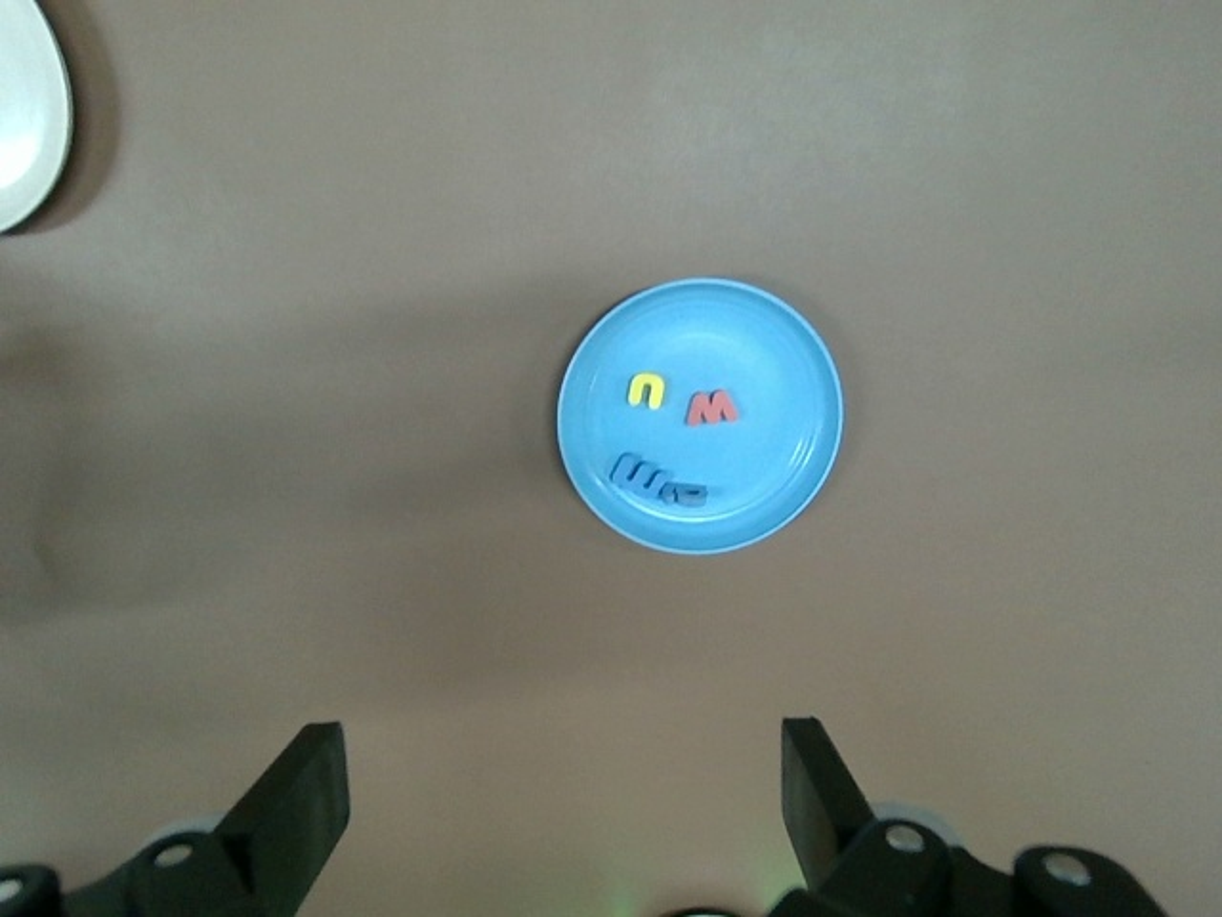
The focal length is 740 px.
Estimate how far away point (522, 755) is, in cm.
63.3
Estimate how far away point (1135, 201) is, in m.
0.481
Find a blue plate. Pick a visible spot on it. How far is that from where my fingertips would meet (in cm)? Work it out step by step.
Where the fingertips would meet: pixel (566, 730), depth ≈ 16.4 cm
Blue plate: pixel (701, 402), depth ≈ 52.6 cm
Forward = object depth - fingertip depth = 52.6 - 16.4 = 36.2 cm
Right of the fingertips ≈ 7.2 cm
Down from the fingertips ≈ -10.2 cm
Distance = √(forward² + right² + down²) = √(36.2² + 7.2² + (-10.2)²) = 38.3 cm
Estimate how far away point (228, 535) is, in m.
0.574
